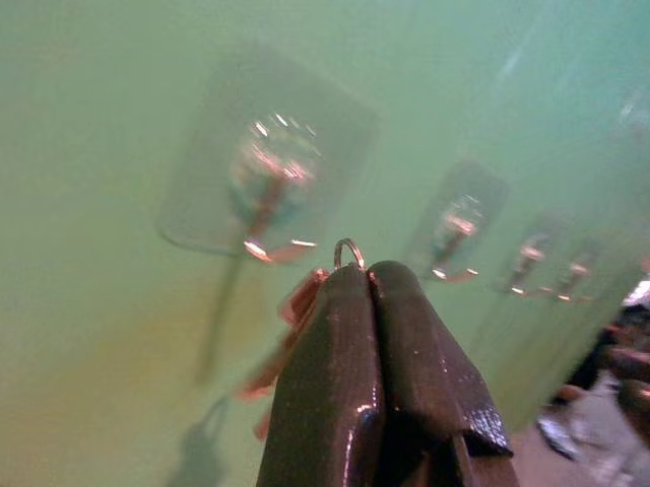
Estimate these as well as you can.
distance from camera to point 150,110 ... 10.2 centimeters
distance from camera to point 418,69 ... 14.3 centimeters
distance from camera to point 206,215 ... 12.5 centimeters
distance from camera to point 109,21 ... 8.8 centimeters
distance from camera to point 210,276 ... 13.6 centimeters
distance from camera to point 558,40 ... 17.9 centimeters
point 450,67 depth ... 15.1 centimeters
